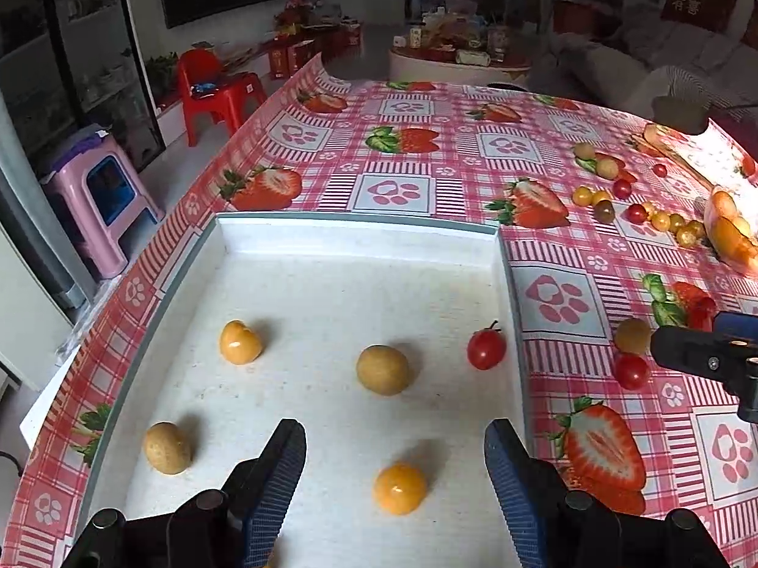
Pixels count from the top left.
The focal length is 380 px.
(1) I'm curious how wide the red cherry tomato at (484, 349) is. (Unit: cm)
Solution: 2.5 cm
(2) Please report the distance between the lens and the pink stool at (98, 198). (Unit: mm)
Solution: 965 mm
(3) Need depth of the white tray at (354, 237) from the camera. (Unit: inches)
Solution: 10.3 in
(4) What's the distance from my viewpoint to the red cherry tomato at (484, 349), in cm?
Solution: 20.4 cm
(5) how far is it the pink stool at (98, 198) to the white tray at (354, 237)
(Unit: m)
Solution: 1.300 m
